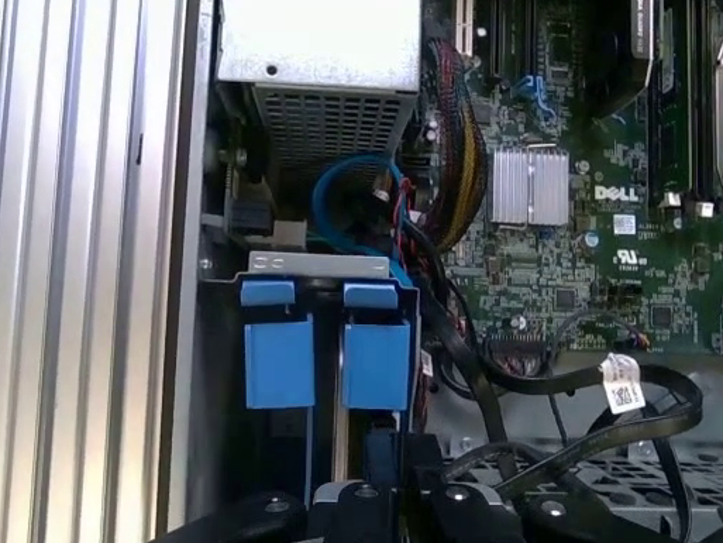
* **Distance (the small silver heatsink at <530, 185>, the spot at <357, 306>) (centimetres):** 18.2
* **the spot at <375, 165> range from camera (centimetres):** 23.6
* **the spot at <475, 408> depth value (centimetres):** 31.9
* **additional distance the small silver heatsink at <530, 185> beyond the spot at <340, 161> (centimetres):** 7.9
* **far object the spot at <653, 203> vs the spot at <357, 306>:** spot at <653, 203>
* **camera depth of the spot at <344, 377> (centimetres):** 17.2
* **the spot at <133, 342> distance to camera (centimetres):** 32.2
